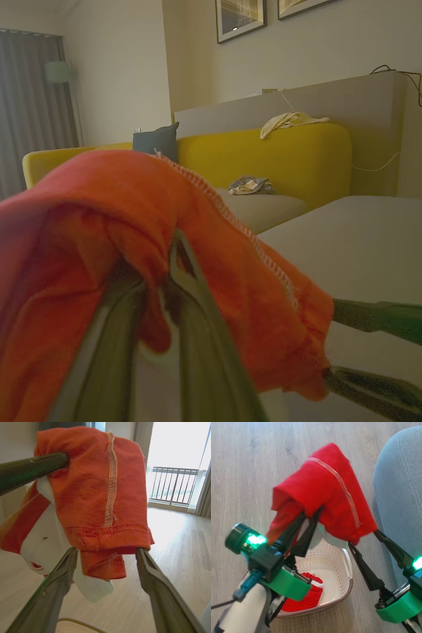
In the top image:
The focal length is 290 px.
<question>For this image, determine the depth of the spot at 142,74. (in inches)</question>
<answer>about 94.6 inches</answer>
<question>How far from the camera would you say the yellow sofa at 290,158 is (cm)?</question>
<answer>about 141.8 centimeters</answer>
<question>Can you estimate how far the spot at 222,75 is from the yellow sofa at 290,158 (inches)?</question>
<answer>about 45.6 inches</answer>
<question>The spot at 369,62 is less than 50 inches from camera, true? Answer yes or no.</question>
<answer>no</answer>
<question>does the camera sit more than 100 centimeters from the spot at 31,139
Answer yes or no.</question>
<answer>yes</answer>
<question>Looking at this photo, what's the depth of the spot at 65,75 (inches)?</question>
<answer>about 118.7 inches</answer>
